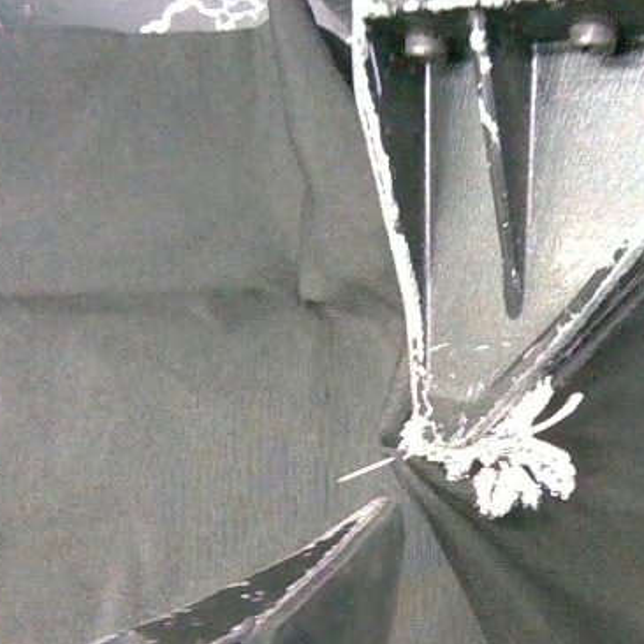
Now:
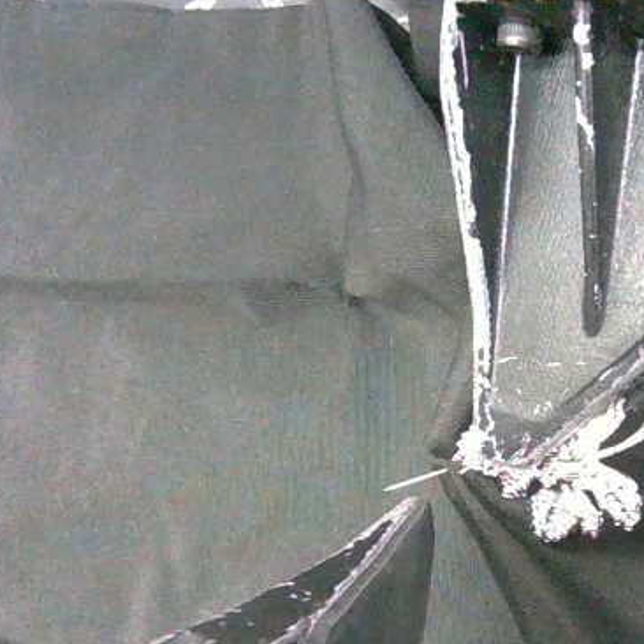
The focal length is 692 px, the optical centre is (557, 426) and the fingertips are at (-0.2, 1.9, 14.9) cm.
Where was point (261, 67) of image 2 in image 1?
[215, 87]
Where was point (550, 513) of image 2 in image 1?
[492, 490]
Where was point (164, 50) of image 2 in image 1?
[121, 71]
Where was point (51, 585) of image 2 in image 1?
[23, 587]
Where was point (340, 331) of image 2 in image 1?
[298, 335]
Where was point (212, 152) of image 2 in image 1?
[170, 167]
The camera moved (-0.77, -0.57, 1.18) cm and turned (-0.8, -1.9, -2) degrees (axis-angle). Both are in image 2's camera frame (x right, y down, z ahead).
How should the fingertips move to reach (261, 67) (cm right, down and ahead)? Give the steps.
Same point in image 1: (215, 87)
Lens distortion: small
With the camera's turn undone = (215, 87) rotated by (0.8, 1.9, 2) degrees = (253, 69)
Parallax in x = 253 - 261 = -8 px, too small to triangulate
Estimated depth ≈ 20.7 cm
Right of the camera ≈ -9.0 cm
Down from the camera ≈ -10.9 cm
Offset = (right, down, depth) - fingertips = (-9.0, -10.9, 20.7) - (-0.2, 1.9, 14.9) = (-8.8, -12.8, 5.8) cm
Between the fingers? no
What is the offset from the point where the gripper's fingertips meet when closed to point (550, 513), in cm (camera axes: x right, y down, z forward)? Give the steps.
Same point in image 1: (492, 490)
Lens distortion: small
With the camera's turn undone = (492, 490) rotated by (0.8, 1.9, 2) degrees = (513, 478)
Parallax in x = 513 - 550 = -37 px
Pixels from centre = 513 - 557 = -44 px
Depth = (focal length × move right - pixels from centre × move ahead) / parallax = (692 × (-0.77) - (-44) × 1.18) / (-37) = (-532.84 - (-51.92)) / (-37) = -480.92 / (-37) = 13.0 cm
Right of the camera = (x - centre x) × depth / focal length = (550 - 557) × 13.0 / 692 = -0.1 cm
Down from the camera = (y - centre y) × depth / focal length = (513 - 426) × 13.0 / 692 = 1.6 cm
Offset = (right, down, depth) - fingertips = (-0.1, 1.6, 13.0) - (-0.2, 1.9, 14.9) = (0.1, -0.3, -1.9) cm
Between the fingers? maybe
